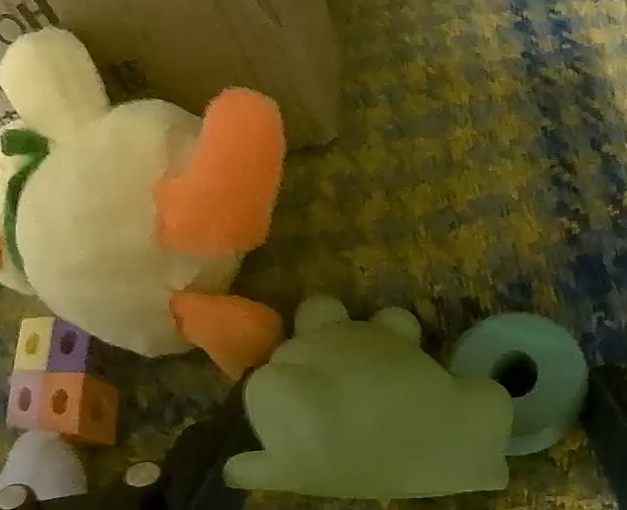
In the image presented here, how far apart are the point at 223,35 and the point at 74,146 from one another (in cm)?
5.0

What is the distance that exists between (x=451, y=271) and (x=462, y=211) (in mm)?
20

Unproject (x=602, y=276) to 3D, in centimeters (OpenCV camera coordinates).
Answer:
(7.7, 0.6, 11.9)

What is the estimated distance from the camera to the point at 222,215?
0.103 metres

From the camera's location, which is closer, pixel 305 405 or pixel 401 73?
pixel 305 405

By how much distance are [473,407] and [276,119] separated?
0.067m

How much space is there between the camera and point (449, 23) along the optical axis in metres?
0.189

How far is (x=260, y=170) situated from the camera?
99 millimetres

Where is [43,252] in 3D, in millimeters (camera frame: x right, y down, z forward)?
(-73, 0, 120)

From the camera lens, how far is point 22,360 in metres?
0.153

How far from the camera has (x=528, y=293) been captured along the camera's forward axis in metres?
0.125

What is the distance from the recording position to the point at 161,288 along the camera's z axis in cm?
11.8

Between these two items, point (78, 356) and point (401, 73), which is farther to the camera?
point (401, 73)

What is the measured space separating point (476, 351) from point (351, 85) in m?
0.119

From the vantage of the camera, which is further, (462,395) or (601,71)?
(601,71)

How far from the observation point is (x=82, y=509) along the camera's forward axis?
7.6cm

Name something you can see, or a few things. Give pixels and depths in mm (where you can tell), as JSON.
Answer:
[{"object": "teal ring", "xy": [524, 374]}, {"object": "green frog toy", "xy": [375, 415], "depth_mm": 81}, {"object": "duck", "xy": [116, 204], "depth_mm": 111}]

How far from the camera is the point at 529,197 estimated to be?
0.453 feet
